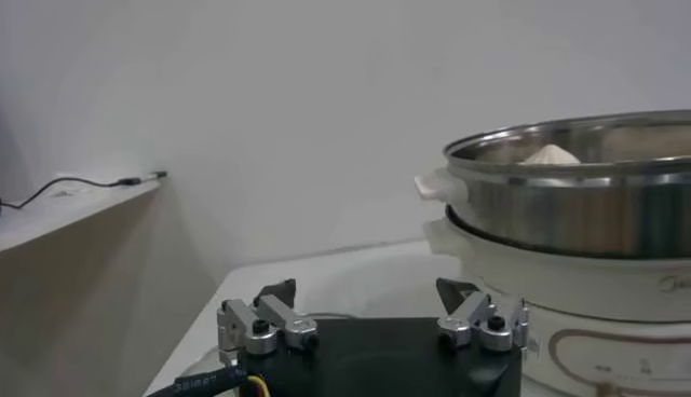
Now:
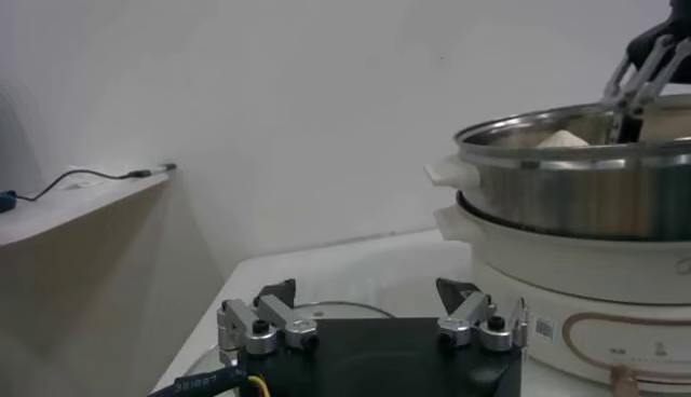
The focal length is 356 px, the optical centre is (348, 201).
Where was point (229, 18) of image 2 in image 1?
[222, 27]
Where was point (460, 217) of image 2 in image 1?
[449, 230]
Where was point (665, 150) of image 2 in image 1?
[649, 169]
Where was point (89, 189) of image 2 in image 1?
[77, 196]
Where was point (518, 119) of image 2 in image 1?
[507, 132]
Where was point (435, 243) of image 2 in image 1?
[424, 255]
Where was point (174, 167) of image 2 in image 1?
[165, 175]
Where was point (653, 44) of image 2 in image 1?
moved
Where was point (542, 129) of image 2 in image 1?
[531, 143]
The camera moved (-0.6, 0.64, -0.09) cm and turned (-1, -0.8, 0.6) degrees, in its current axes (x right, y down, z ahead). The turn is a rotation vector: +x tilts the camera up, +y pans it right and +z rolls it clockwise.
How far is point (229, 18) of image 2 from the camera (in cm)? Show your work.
Match in image 1: (222, 27)
Lens distortion: small
Without the rotation = (222, 27) rotated by (1, 0.8, -0.6) degrees = (225, 21)
Shift in x = 225 − 229 = -4 px, too small to triangulate
Depth ≈ 62.7 cm
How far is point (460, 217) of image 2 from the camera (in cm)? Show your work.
Match in image 1: (449, 230)
Lens distortion: small
Without the rotation = (449, 230) rotated by (1, 0.8, -0.6) degrees = (455, 223)
Shift in y = 223 − 217 = 6 px, too small to triangulate
Depth ≈ 38.5 cm
